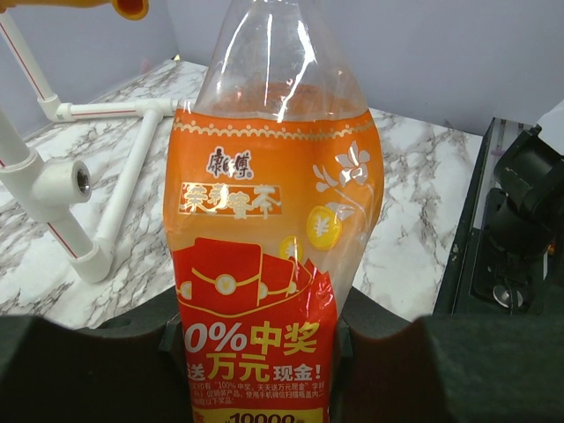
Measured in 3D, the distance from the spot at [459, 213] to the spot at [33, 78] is 28 inches.
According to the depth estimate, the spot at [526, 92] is 23 inches from the camera.
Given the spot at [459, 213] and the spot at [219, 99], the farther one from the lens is the spot at [459, 213].
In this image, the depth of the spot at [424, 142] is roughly 24 inches.
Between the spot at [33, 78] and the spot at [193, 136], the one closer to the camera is the spot at [193, 136].
